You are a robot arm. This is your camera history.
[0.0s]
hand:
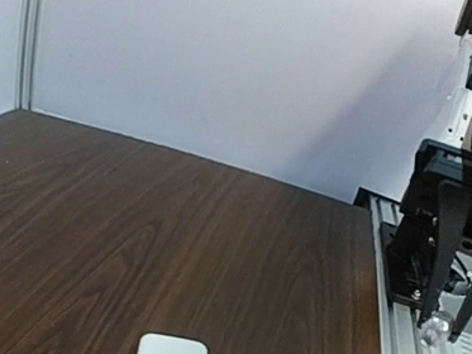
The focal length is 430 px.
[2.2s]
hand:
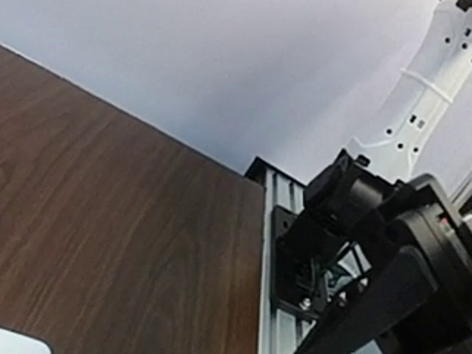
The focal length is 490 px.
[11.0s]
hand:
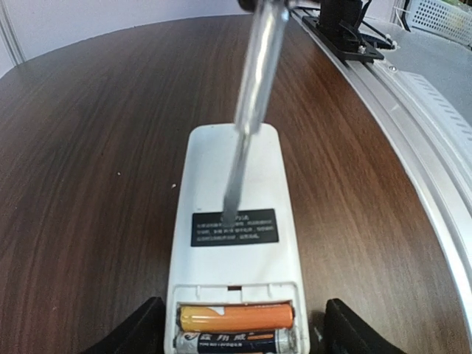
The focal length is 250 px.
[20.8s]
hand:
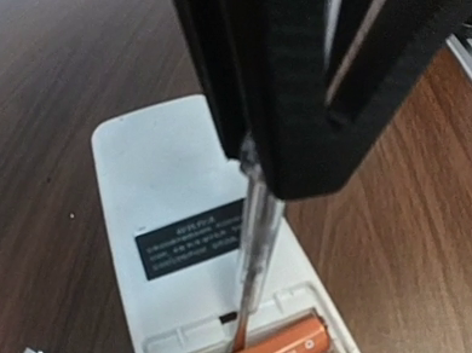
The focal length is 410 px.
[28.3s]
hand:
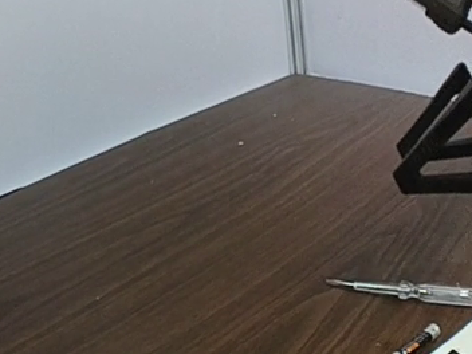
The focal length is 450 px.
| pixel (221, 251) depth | 0.397 m |
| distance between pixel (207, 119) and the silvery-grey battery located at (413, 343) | 0.515 m |
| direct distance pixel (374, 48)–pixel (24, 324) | 0.756 m |
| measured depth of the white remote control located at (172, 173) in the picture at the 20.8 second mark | 0.138 m |
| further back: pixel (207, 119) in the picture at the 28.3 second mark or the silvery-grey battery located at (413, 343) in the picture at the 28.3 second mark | pixel (207, 119) in the picture at the 28.3 second mark |
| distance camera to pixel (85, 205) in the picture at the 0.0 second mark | 0.501 m |
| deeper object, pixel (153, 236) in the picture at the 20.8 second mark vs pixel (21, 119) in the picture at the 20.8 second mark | pixel (21, 119) in the picture at the 20.8 second mark |
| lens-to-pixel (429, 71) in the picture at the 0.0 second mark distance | 0.643 m |
